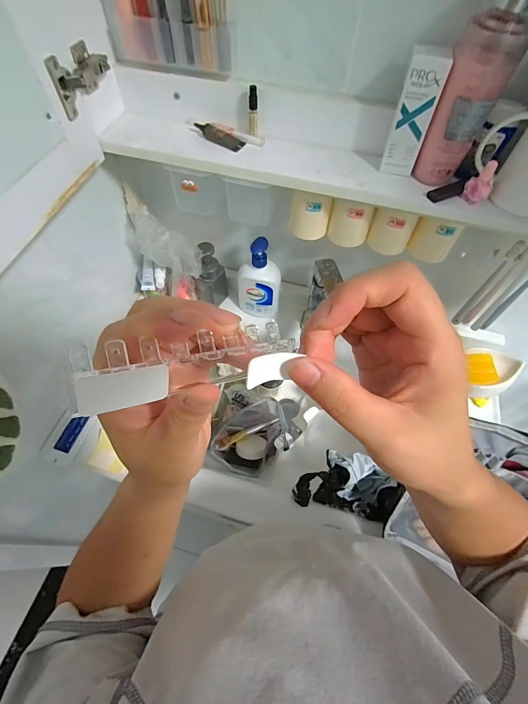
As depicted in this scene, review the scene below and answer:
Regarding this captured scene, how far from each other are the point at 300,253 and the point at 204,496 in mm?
517

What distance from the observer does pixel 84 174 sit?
0.457 meters

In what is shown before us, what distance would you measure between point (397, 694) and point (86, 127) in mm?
641

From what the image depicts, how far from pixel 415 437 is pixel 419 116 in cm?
42.5

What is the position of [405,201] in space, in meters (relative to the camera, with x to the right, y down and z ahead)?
(0.183, -0.195, 0.427)

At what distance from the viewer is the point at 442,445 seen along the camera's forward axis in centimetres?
14.5

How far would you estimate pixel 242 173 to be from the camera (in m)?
0.461

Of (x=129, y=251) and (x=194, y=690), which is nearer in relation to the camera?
(x=194, y=690)

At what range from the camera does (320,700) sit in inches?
7.01

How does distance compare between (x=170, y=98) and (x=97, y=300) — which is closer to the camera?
(x=170, y=98)

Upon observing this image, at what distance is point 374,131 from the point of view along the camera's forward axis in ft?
1.493

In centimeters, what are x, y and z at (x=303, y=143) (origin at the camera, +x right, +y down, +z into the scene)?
(5.8, -30.8, 48.8)

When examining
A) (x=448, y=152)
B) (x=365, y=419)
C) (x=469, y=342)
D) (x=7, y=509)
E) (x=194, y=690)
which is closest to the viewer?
(x=365, y=419)

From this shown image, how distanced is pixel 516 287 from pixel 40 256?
0.733 meters

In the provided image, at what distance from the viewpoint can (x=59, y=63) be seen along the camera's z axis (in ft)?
1.272

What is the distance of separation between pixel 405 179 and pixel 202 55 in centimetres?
31.4

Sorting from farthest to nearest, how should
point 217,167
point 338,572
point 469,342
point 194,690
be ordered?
point 469,342, point 217,167, point 338,572, point 194,690

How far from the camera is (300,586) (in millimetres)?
259

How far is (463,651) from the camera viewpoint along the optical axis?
206 mm

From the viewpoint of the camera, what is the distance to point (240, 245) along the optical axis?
71.1 centimetres

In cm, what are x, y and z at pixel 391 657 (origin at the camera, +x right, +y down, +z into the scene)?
(7.8, 18.7, 20.2)

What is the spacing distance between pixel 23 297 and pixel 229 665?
0.525 metres

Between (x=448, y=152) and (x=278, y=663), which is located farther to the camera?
(x=448, y=152)
